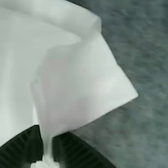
**Question:** the depth at the spot at (129,77)? A rough figure will do. Don't use digits.
**Answer:** Fifteen centimetres

**Question:** How far into the scene is the spot at (83,21), counting from the camera? A rough figure will do. Don't use digits.
**Answer:** Fifteen centimetres

**Question:** How far away does the spot at (158,162) sit from the point where this was shot? A rough figure will do. Don't use digits.
**Answer:** Sixteen centimetres

**Question:** So how far is the spot at (30,101) from the spot at (112,108)? A rough figure will do. Don't use digits.
**Answer:** Five centimetres

**Question:** What distance separates the spot at (112,108) from the camera? A rough figure will do. Don't use digits.
**Answer:** Sixteen centimetres

**Question:** Depth to the spot at (147,44), please. A rough figure will do. Don't use digits.
**Answer:** Fifteen centimetres

**Question:** What distance is the spot at (30,101) from the camera at? A rough figure will do. Don't use digits.
**Answer:** Sixteen centimetres

**Question:** How far away from the viewer does the spot at (7,22) sit? A rough figure will do. Don't use digits.
**Answer:** Fifteen centimetres

